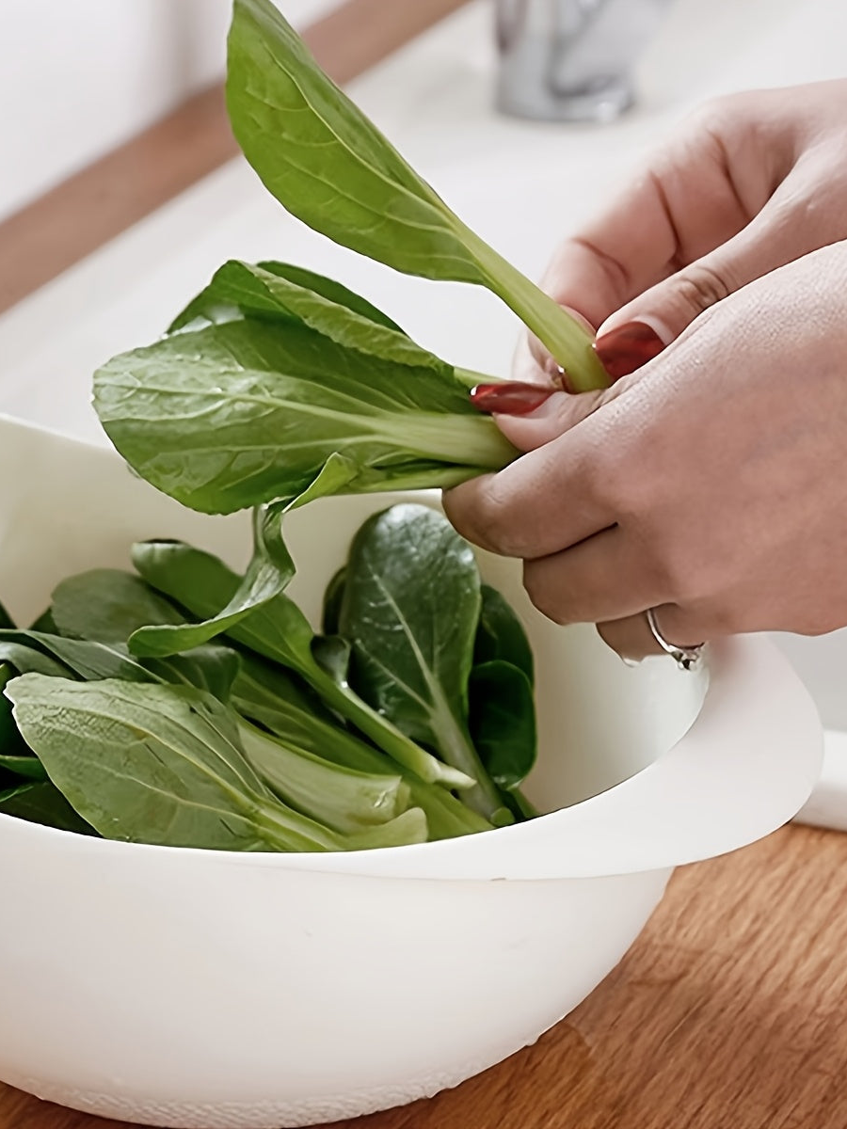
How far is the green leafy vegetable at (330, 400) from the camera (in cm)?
78.0
